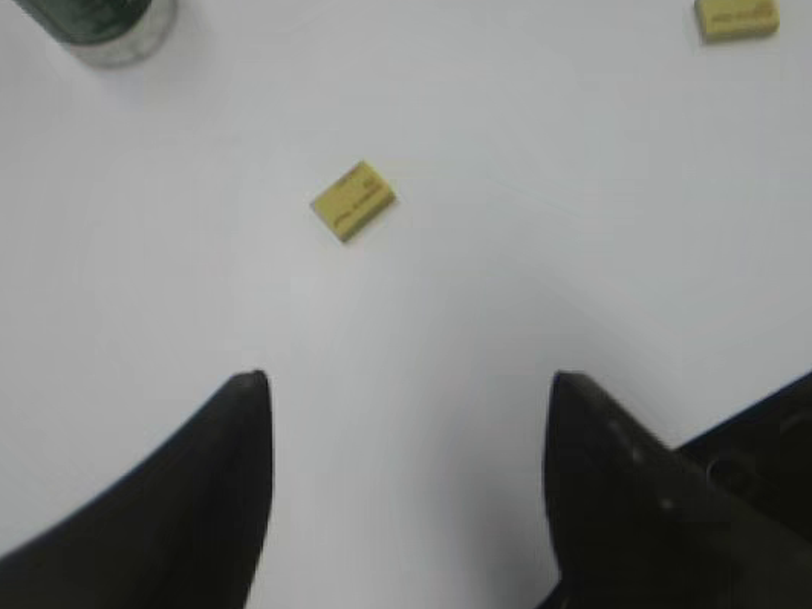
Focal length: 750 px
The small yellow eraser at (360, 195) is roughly 0.031 metres across.
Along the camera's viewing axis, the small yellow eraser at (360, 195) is 0.326 metres out.
